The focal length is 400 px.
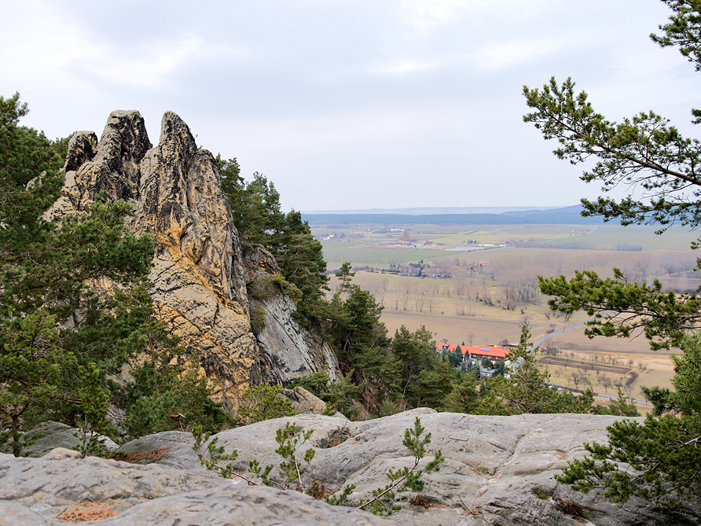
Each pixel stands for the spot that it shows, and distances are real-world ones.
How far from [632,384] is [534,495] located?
7369 centimetres

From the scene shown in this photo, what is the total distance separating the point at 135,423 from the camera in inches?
436

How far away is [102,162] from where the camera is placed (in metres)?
21.7

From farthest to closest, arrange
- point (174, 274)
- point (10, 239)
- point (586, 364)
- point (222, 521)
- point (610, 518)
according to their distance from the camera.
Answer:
1. point (586, 364)
2. point (174, 274)
3. point (10, 239)
4. point (610, 518)
5. point (222, 521)

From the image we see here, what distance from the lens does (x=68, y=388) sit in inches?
367

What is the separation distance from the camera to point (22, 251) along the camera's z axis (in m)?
8.83

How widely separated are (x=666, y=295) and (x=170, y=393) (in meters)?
13.1

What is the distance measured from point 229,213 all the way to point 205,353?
28.7 ft

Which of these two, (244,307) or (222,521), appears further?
(244,307)

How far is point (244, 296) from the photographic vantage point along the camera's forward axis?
23935 millimetres

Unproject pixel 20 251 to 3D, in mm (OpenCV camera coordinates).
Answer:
(-7410, -246, 8804)

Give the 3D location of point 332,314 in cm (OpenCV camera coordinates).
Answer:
(-140, 398, 3081)

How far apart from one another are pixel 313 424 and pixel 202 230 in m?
14.8

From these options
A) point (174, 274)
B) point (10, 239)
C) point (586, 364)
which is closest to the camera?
point (10, 239)

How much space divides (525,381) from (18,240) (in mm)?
18811

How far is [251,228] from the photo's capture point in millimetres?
32150

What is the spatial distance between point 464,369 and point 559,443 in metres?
59.2

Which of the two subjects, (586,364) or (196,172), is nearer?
(196,172)

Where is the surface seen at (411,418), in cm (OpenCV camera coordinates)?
(169, 436, 1112)

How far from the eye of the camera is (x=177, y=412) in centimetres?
1403

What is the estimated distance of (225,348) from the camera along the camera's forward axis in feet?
66.5

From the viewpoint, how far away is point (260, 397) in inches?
510

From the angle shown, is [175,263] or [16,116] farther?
[175,263]
